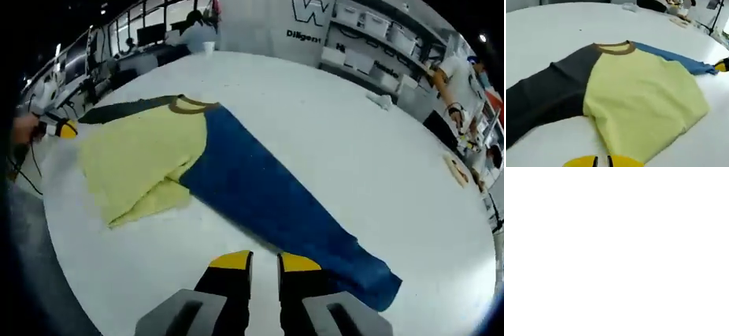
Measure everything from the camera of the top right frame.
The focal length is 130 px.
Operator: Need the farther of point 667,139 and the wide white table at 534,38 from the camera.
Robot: That would be the wide white table at 534,38.
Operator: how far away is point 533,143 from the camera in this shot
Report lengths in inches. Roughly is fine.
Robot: Its depth is about 5 in.
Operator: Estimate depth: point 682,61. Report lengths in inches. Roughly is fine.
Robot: That's 17 in.
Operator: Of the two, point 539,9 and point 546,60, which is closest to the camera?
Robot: Point 546,60, I think.
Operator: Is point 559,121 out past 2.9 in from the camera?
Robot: Yes.
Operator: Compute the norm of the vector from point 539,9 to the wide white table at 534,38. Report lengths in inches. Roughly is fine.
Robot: About 18 in.
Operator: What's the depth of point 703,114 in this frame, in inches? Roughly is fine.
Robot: It's about 10 in away.
